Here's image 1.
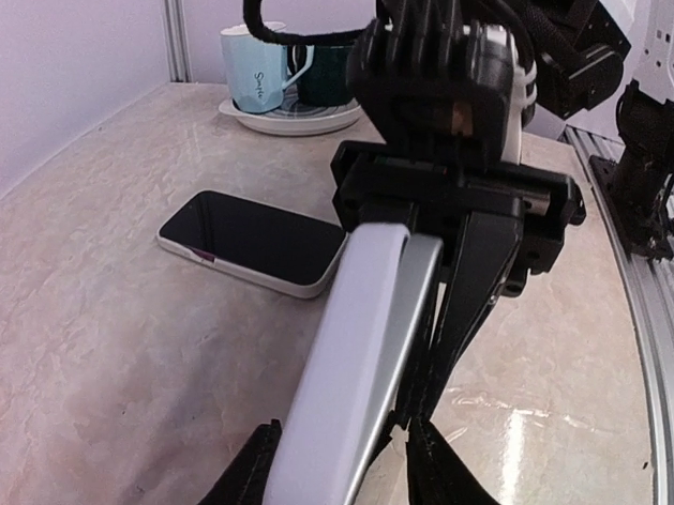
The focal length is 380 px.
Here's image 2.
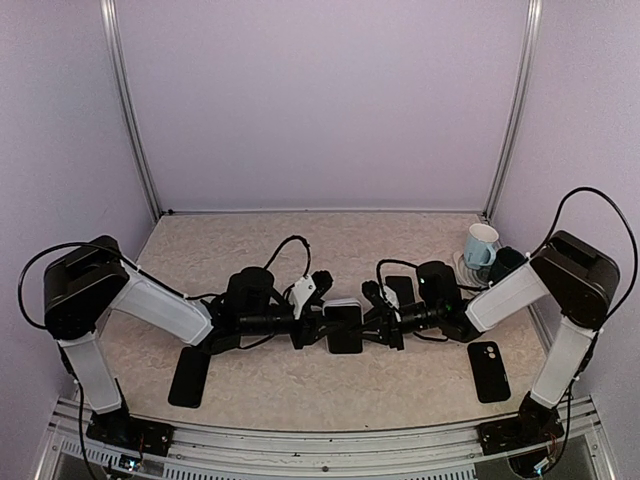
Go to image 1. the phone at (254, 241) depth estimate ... 28.4 cm.
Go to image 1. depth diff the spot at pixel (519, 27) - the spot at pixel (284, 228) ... -21.5 cm.
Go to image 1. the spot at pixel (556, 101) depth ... 18.4 cm.
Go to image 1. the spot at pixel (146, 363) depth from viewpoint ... 21.7 cm.
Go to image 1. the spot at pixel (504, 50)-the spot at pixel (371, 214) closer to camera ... The spot at pixel (504, 50).
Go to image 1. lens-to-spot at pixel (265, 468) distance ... 7.1 cm.
